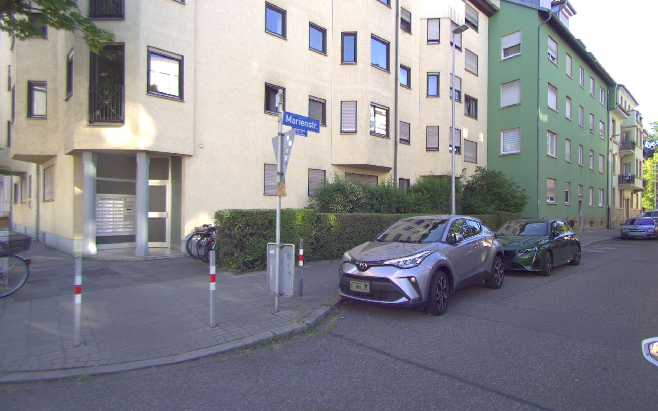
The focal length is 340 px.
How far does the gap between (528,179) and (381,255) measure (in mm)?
19140

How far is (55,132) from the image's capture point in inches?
454

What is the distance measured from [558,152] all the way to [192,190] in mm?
24028

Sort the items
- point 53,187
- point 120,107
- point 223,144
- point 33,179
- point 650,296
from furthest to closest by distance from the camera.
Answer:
1. point 33,179
2. point 53,187
3. point 223,144
4. point 120,107
5. point 650,296

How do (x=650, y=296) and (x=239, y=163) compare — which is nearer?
(x=650, y=296)

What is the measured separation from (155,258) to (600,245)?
17.9m

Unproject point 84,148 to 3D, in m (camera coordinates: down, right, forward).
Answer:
(-1.57, -6.79, 9.29)

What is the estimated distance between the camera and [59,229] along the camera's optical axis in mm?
11075

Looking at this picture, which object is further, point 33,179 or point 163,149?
point 33,179

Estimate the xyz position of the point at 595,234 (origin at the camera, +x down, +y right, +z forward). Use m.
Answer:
(1.58, 16.45, 21.00)

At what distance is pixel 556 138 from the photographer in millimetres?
22986

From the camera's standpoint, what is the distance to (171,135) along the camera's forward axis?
9.51 metres

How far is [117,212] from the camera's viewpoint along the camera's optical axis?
434 inches

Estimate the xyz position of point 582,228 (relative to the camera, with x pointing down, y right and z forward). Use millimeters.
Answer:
(1483, 18575, 24984)

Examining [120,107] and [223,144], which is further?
[223,144]

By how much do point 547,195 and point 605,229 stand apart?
26.4ft

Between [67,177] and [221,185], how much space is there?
449 centimetres

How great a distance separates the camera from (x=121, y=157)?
11048 mm

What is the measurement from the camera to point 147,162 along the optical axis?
37.0 feet

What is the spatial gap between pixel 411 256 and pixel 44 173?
15315 millimetres

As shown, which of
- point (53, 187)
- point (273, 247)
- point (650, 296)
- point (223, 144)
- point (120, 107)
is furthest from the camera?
point (53, 187)

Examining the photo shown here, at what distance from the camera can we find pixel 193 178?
10.1m

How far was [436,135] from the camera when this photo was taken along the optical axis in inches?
685
